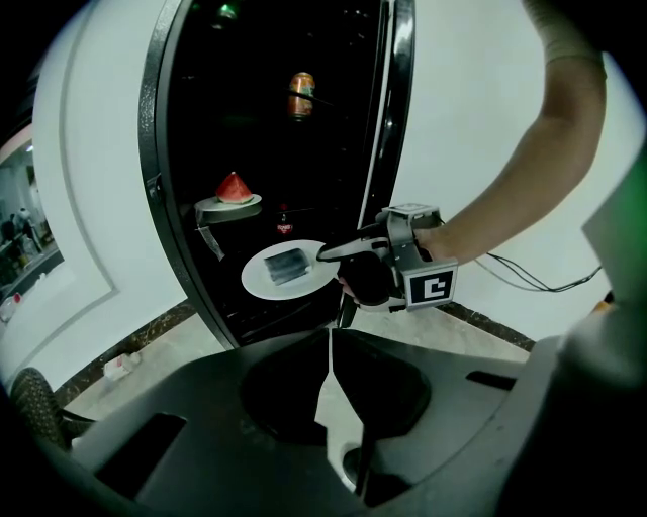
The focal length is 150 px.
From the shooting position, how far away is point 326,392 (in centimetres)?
38.4

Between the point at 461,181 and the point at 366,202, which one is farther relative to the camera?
the point at 461,181

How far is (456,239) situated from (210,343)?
0.71 m

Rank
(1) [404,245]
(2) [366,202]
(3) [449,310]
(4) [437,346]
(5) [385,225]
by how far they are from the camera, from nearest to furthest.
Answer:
1. (1) [404,245]
2. (5) [385,225]
3. (2) [366,202]
4. (4) [437,346]
5. (3) [449,310]

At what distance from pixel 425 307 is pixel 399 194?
1.837 feet

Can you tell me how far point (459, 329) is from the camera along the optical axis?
57.8cm

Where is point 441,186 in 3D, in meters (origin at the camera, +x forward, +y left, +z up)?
(0.472, -0.438, 0.272)

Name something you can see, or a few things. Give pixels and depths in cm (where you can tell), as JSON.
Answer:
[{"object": "plate", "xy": [257, 281]}, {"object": "open fridge", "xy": [253, 132], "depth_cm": 30.2}]

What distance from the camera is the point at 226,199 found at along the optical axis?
0.913 ft

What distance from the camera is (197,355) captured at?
15.01 inches

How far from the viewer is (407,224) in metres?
0.16

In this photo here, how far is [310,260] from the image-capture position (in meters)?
0.24

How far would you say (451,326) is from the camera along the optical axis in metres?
0.59

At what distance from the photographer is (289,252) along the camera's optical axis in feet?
0.75

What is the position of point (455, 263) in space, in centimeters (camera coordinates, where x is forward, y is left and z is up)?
(11.3, -11.6, -0.5)

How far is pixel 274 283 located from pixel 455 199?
26.57 inches

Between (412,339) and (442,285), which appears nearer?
(442,285)

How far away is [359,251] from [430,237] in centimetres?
9.2
